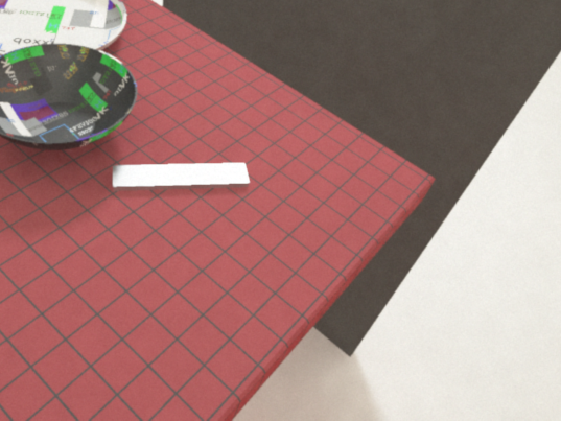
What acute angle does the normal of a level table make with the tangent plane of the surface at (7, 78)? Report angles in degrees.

approx. 41 deg

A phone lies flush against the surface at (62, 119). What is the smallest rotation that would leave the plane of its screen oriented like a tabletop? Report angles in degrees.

approx. 0 deg

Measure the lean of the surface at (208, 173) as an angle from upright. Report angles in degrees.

approx. 90 deg

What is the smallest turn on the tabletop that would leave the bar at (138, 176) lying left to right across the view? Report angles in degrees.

approx. 13 deg

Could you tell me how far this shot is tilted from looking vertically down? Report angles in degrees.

approx. 41 deg

